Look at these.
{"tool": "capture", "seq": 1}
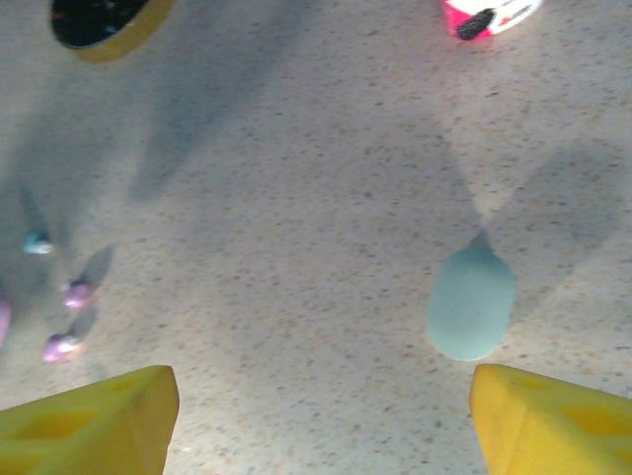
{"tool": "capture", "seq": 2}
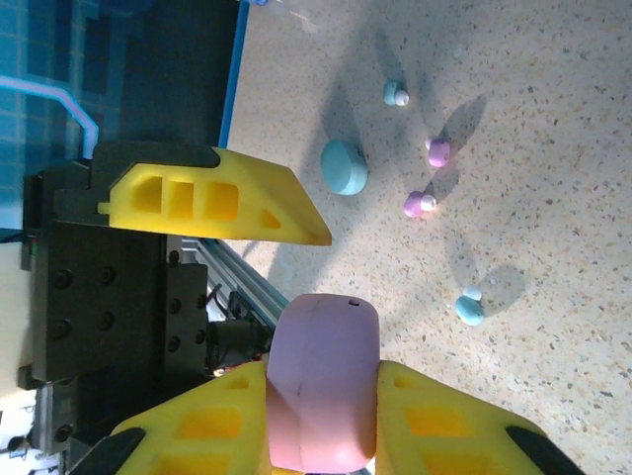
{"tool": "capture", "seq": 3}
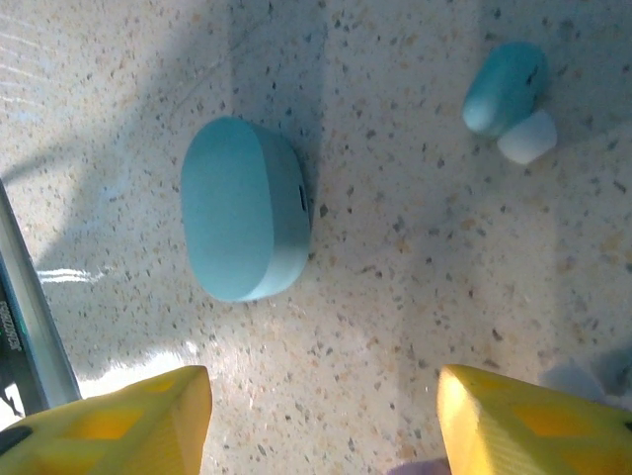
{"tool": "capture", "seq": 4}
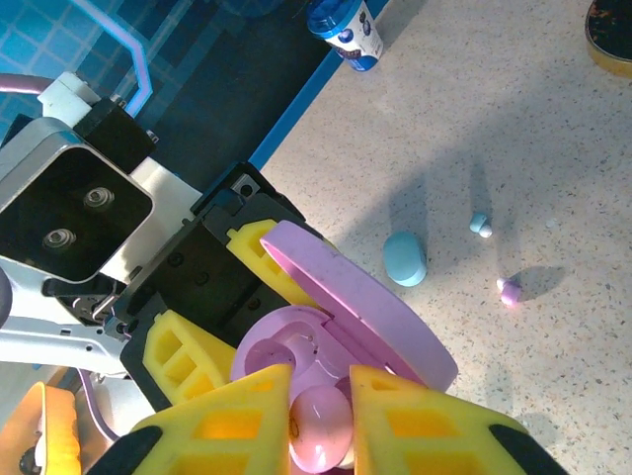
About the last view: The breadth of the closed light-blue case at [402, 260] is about 44 millimeters.
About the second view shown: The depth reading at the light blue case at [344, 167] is 362 millimeters.
